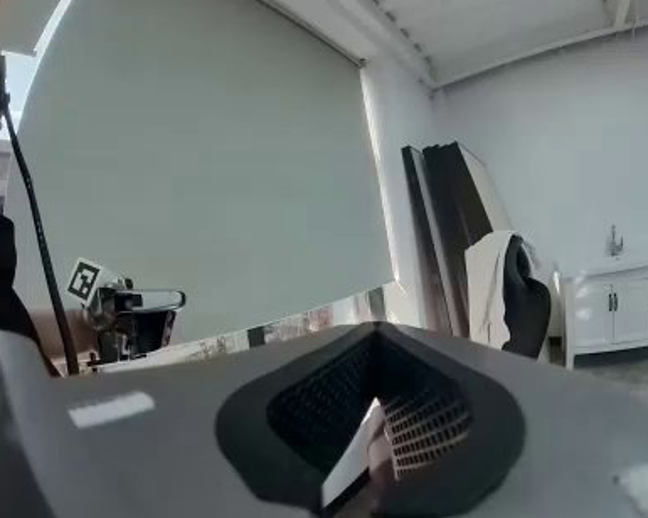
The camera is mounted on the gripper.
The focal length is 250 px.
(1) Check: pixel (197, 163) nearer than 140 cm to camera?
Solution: yes
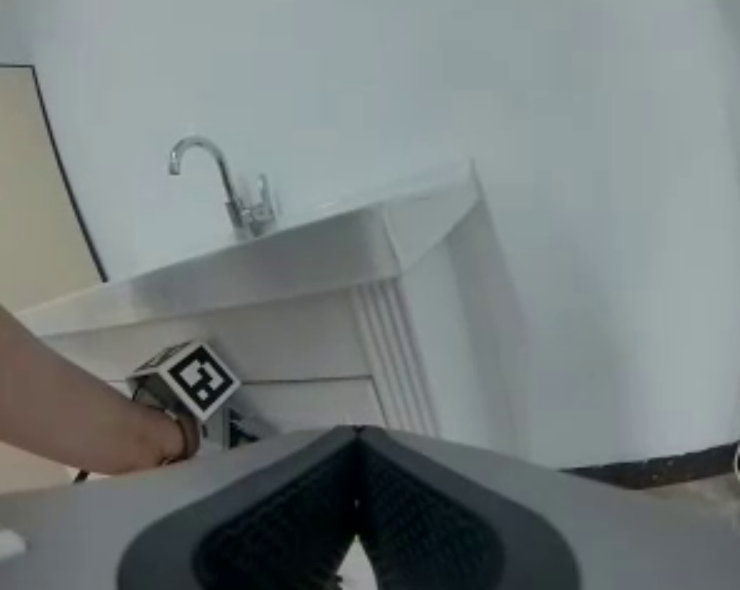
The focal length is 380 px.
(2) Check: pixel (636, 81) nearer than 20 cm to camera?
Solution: no
